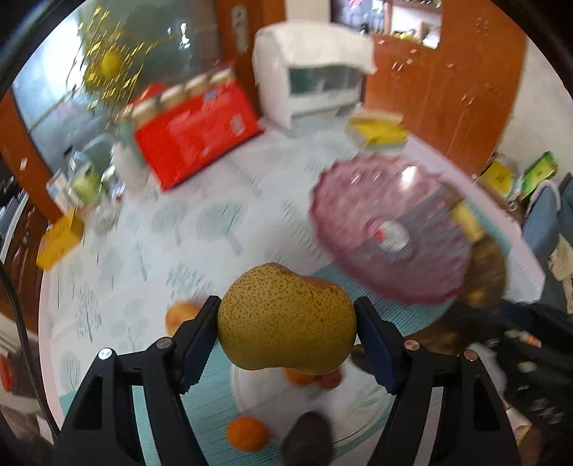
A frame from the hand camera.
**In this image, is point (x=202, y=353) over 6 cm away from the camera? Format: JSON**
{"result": true}

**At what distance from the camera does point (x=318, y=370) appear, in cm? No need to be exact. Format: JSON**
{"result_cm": 9}

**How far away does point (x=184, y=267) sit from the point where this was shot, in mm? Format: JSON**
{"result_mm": 318}

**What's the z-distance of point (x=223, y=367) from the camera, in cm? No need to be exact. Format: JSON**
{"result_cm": 23}

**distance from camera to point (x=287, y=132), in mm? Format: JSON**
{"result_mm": 527}

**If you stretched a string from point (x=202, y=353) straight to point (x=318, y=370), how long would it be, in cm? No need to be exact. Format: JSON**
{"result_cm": 5}

